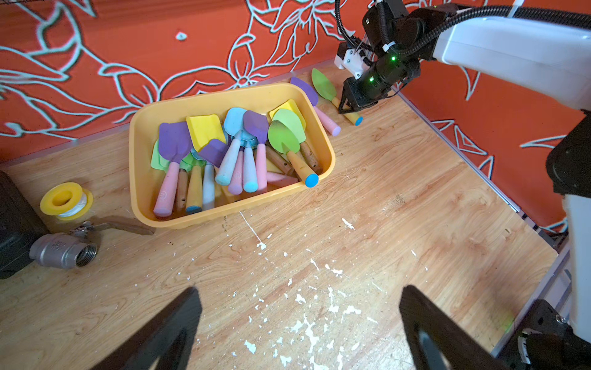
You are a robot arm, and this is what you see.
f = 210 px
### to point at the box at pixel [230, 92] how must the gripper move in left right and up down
Left: 146 mm and up: 42 mm

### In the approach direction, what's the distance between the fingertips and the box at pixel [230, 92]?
Roughly 413 mm

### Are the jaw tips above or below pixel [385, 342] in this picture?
Above

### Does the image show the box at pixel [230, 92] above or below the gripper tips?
Above

